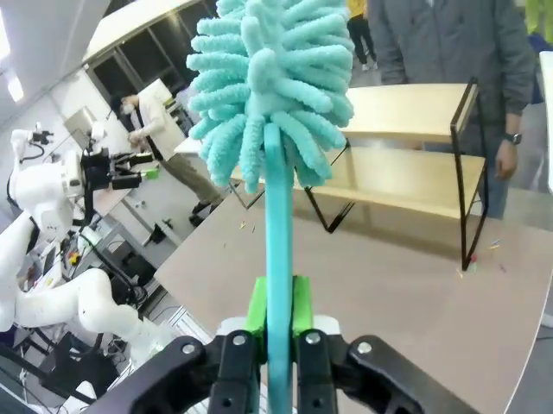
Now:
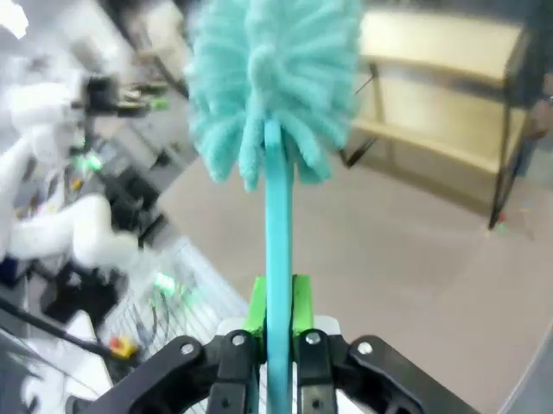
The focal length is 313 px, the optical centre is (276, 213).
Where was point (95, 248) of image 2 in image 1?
[100, 316]
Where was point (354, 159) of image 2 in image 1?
[335, 225]
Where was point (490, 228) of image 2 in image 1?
[463, 269]
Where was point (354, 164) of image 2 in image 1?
[335, 229]
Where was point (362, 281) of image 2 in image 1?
[349, 333]
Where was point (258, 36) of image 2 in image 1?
moved
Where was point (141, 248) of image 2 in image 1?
[141, 319]
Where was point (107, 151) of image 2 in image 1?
[102, 228]
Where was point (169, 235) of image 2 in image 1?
[166, 310]
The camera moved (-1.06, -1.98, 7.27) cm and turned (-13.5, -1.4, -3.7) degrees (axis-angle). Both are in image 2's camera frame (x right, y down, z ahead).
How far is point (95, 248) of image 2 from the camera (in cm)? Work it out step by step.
Match in image 1: (100, 316)
Lens distortion: too large to triangulate
Depth ~ 73.9 cm
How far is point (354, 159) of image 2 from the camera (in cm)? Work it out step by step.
Match in image 1: (335, 225)
Lens distortion: small
With the camera's turn undone = (335, 225) rotated by (13.5, 1.4, 3.7) degrees = (346, 155)
Disparity in x = 346 - 354 = -8 px, too small to triangulate
Depth ~ 80.5 cm
